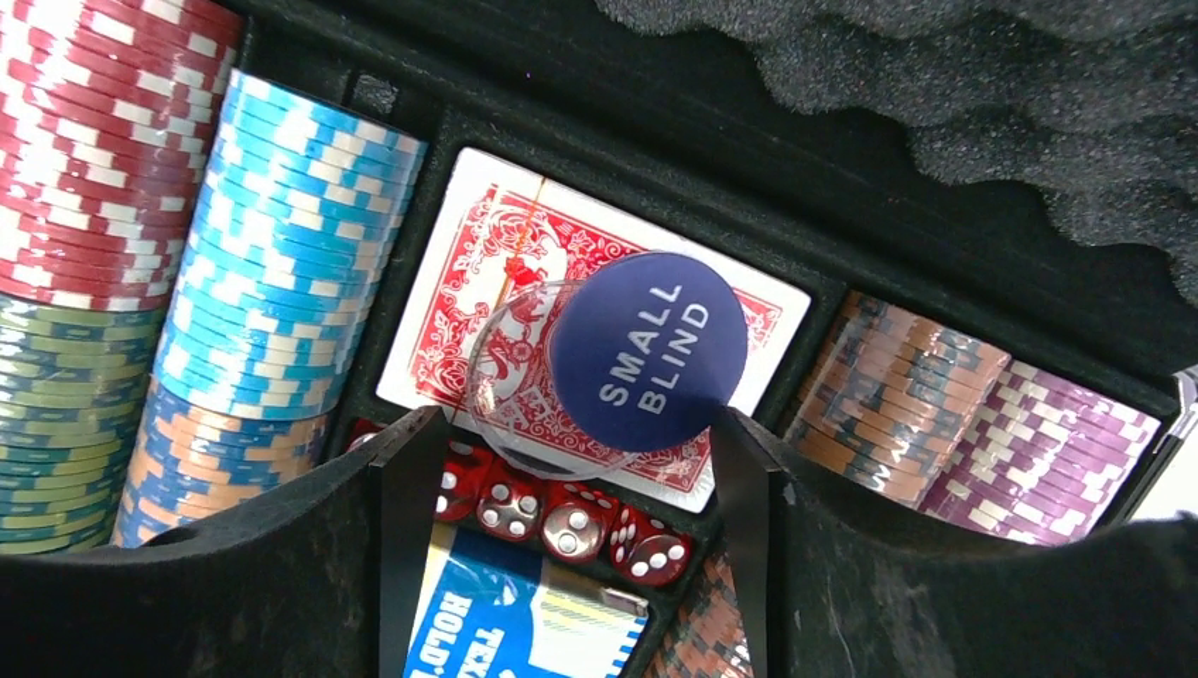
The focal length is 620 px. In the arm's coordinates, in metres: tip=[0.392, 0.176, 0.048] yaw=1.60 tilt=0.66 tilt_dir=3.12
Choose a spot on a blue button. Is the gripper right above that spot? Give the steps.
Blue button: pixel (650, 331)
Going straight down, the gripper lands at: (581, 420)
Error right in the image ≈ 0.017 m
Error up in the image ≈ 0.023 m
Image right, in the arm's axes = (cos(yaw), sin(yaw)) = (cos(1.60), sin(1.60)) = (-0.029, 1.000)
Image up, in the arm's axes = (-sin(yaw), cos(yaw)) = (-1.000, -0.029)
Move = error right · image right + error up · image up = 0.017 · (-0.029, 1.000) + 0.023 · (-1.000, -0.029) = (-0.023, 0.016) m
Goal = tip + move = (0.392, 0.176) + (-0.023, 0.016) = (0.369, 0.192) m
Distance to move = √((-0.023)² + 0.016²) = 0.028 m
Lined up (within 0.02 m)? 0.028 ≥ 0.02, so no
